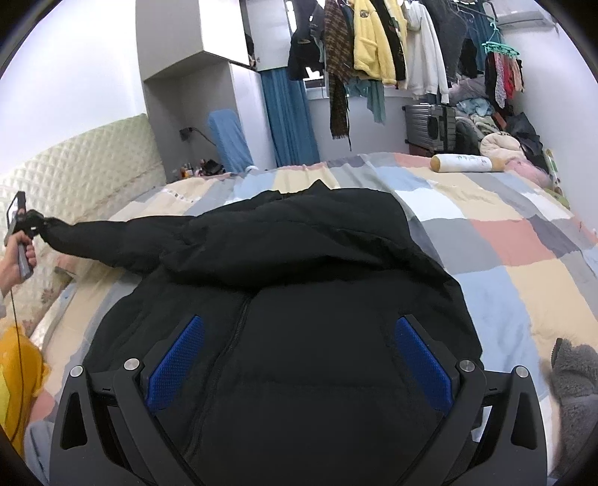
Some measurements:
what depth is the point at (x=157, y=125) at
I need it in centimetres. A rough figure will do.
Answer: 106 centimetres
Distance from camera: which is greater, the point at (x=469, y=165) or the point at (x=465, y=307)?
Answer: the point at (x=469, y=165)
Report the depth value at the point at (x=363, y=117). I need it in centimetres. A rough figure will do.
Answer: 191 centimetres
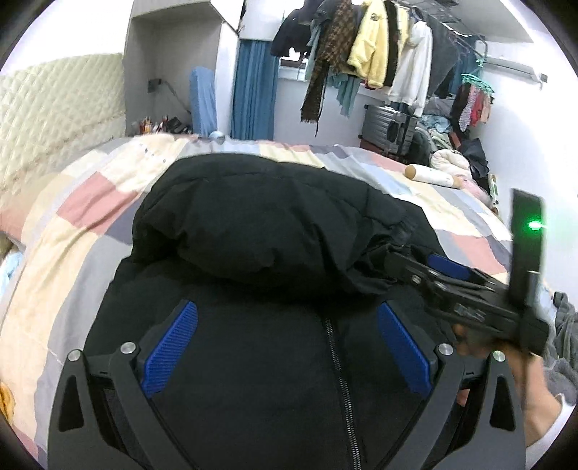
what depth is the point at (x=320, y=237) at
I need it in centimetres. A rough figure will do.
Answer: 22 centimetres
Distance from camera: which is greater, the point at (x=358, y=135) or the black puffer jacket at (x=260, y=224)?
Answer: the point at (x=358, y=135)
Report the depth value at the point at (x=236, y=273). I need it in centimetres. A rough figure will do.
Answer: 24 centimetres
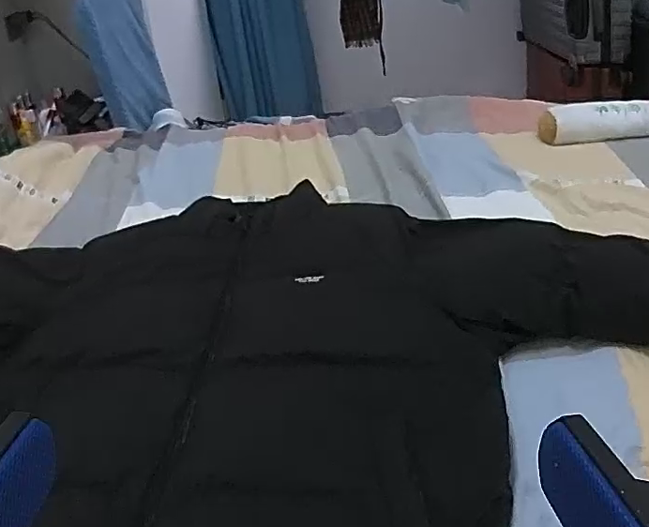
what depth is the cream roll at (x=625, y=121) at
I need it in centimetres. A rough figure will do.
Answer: 98 centimetres
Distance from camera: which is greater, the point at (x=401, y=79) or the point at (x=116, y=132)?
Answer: the point at (x=401, y=79)
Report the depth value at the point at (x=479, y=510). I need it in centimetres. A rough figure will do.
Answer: 40 centimetres
